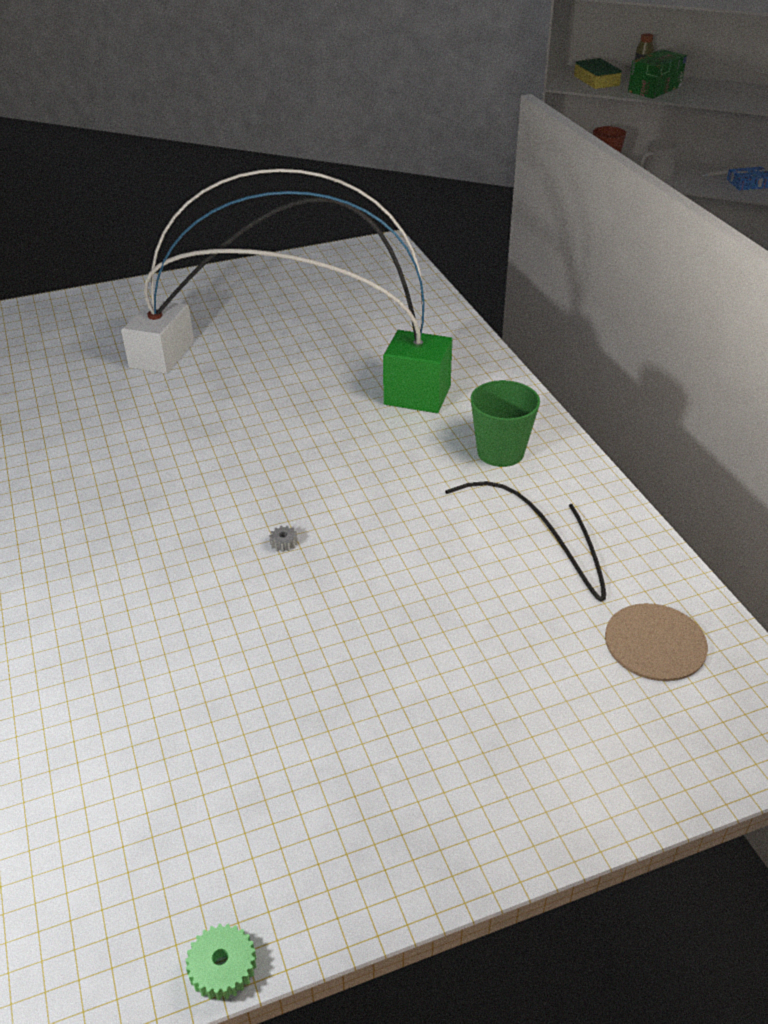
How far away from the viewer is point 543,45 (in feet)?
10.519

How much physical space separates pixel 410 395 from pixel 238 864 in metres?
0.681

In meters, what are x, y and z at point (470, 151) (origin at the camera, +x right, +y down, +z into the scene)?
(0.311, -1.296, 3.517)

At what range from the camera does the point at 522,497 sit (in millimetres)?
1175

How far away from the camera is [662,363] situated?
1475 millimetres

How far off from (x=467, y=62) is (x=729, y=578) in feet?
8.193

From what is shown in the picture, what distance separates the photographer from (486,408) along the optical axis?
1.240 metres

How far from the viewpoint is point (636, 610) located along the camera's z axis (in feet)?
3.393

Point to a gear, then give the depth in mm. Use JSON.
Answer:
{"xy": [283, 538], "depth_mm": 1113}

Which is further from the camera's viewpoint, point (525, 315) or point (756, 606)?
point (525, 315)

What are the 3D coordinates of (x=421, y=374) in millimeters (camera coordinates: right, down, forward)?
(49, -180, 1281)

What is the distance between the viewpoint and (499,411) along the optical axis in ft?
4.095

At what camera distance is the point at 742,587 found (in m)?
1.421

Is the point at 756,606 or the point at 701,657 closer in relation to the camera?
the point at 701,657

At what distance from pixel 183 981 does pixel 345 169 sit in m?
3.367

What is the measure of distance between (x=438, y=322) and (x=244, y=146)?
2.675 meters

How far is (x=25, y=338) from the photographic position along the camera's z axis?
1.477 m

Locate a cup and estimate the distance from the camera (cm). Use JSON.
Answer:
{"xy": [503, 433], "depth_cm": 118.2}

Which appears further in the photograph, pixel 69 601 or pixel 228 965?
pixel 69 601
